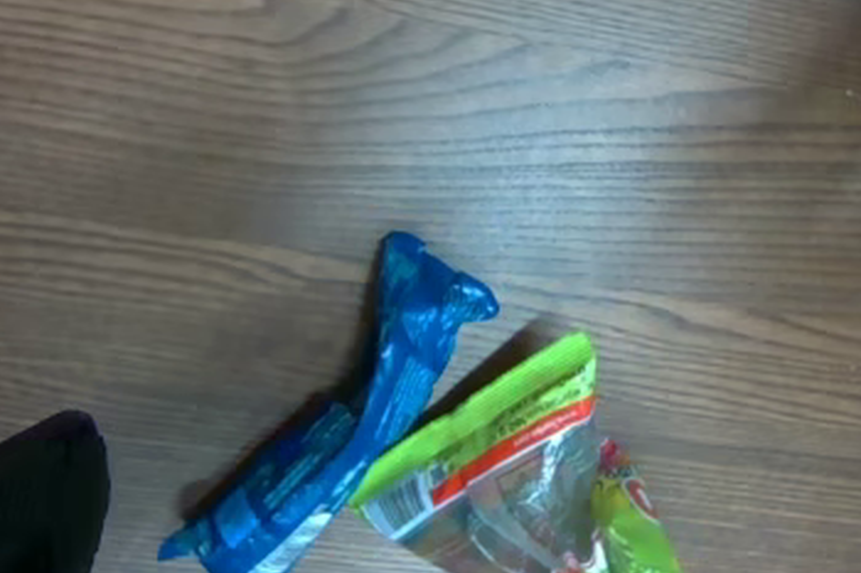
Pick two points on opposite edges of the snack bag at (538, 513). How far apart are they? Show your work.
Real span: about 10.7 cm
Edges: (426, 559), (636, 474)
Apparent span = sqrt((636 - 426)^2 + (559 - 474)^2) = 227 px
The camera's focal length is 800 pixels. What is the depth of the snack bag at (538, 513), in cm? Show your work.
Depth = focal length * real span / apparent span = 800 * 10.7 / 227 = 37.7 cm
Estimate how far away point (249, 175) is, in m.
0.38
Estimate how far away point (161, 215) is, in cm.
37.5
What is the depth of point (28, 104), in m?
0.37
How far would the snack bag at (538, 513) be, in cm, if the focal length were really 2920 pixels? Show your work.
Depth = focal length * real span / apparent span = 2920 * 10.7 / 227 = 137.6 cm
